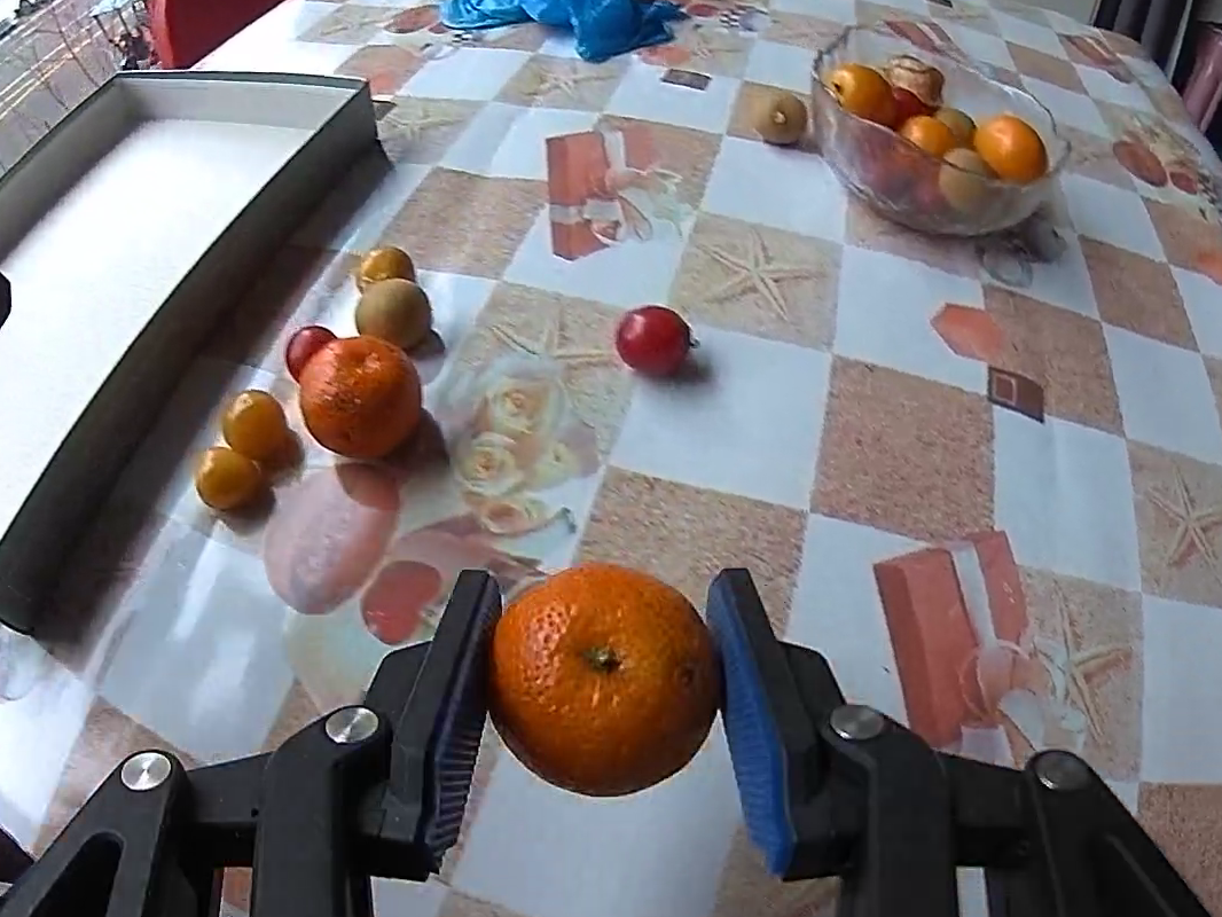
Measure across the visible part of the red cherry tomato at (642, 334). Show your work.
Physical span ≈ 2.4 cm
Edges: (619, 321), (685, 358)
Apparent span = √((685 - 619)² + (358 - 321)²) = 76 px
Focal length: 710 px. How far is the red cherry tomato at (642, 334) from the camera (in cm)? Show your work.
Distance = focal length · physical span / apparent span = 710 · 2.4 / 76 = 22.4 cm
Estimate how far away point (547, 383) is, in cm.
23.5
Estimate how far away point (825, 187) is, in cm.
30.0
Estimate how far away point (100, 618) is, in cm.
18.2
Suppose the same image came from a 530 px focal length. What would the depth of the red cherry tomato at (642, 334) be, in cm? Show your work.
Distance = focal length · physical span / apparent span = 530 · 2.4 / 76 = 16.7 cm
